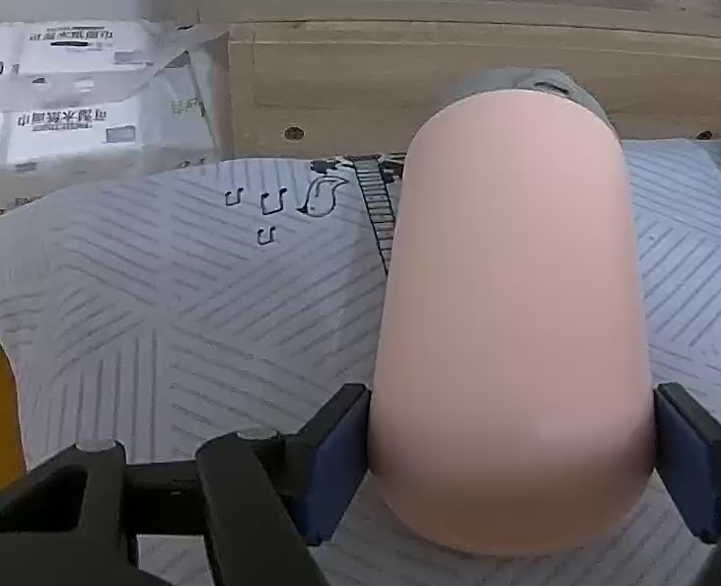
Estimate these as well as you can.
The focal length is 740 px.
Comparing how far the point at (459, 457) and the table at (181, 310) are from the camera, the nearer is the point at (459, 457).
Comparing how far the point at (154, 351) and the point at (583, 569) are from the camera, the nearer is the point at (583, 569).
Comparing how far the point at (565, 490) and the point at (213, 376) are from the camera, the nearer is the point at (565, 490).
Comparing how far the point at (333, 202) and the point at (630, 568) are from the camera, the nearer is the point at (630, 568).
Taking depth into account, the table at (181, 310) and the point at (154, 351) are 16mm apart.
